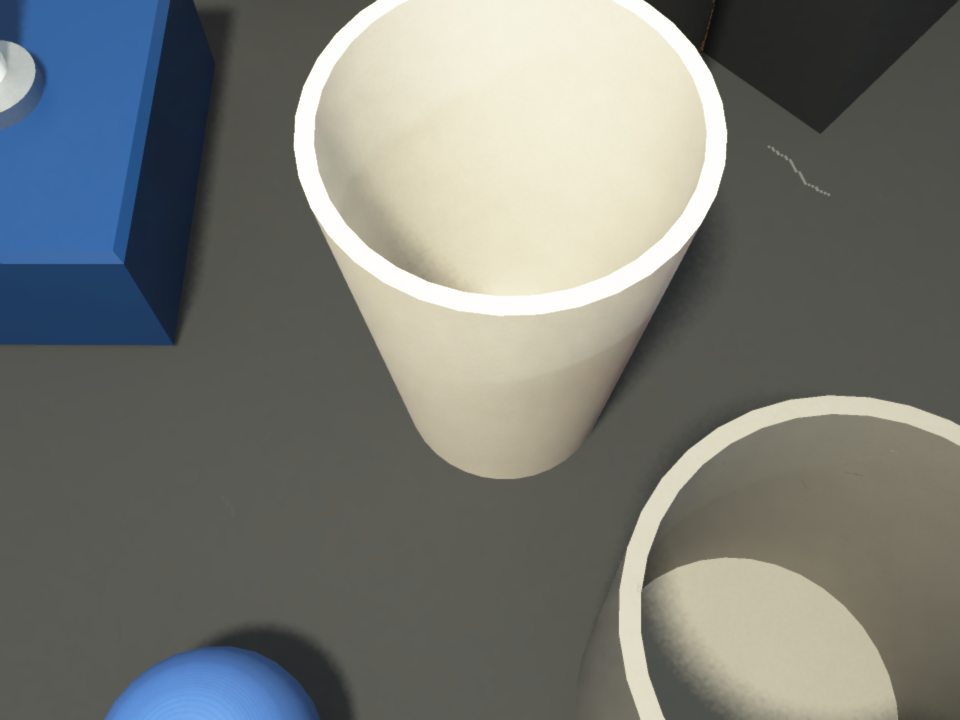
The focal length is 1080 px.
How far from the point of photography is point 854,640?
0.743 ft

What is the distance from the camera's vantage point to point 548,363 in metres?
0.173

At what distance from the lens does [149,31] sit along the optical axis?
24.9 centimetres

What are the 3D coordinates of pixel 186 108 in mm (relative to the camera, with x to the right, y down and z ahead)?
(-74, -63, 270)

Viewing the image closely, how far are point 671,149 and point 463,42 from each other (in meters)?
0.041

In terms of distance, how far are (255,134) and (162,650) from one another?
136mm

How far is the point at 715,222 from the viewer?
0.275 metres

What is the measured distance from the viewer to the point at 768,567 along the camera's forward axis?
0.765ft

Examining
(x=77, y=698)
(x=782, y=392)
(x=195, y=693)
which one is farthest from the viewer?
(x=782, y=392)

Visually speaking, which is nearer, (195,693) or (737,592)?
(195,693)

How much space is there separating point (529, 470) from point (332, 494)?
1.79 inches

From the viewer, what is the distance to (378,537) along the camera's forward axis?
24.1 centimetres

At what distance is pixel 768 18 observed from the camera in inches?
10.70

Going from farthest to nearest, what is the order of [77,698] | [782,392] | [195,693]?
[782,392] → [77,698] → [195,693]

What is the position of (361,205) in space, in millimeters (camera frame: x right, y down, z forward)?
(-22, -28, 196)

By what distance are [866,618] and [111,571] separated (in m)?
0.163

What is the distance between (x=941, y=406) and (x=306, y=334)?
15.2 centimetres

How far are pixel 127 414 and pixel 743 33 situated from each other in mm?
184

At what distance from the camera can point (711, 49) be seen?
29.6 centimetres

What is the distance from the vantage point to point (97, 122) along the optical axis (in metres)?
0.238

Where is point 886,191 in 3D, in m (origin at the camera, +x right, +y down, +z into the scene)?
(0.105, -0.044, 0.279)

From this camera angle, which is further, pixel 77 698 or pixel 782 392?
pixel 782 392
